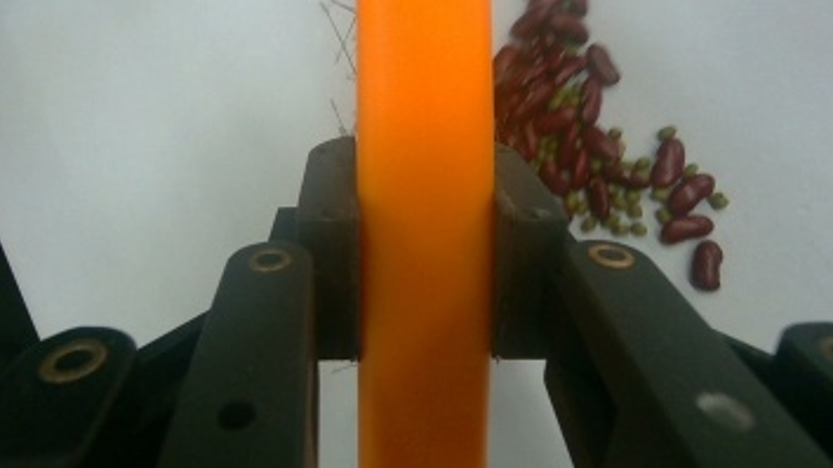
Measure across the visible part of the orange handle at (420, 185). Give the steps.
Physical span ≈ 2.1 cm
Endpoints: (358, 185), (492, 185)
Apparent span = 492 − 358 = 134 px
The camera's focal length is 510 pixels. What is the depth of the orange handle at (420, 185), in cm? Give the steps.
Depth = focal length × physical span ÷ apparent span = 510 × 2.1 ÷ 134 = 8.0 cm
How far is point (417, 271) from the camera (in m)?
0.080
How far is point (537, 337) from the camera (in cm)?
8.1
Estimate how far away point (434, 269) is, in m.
0.080
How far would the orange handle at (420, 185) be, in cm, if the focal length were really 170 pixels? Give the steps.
Depth = focal length × physical span ÷ apparent span = 170 × 2.1 ÷ 134 = 2.7 cm
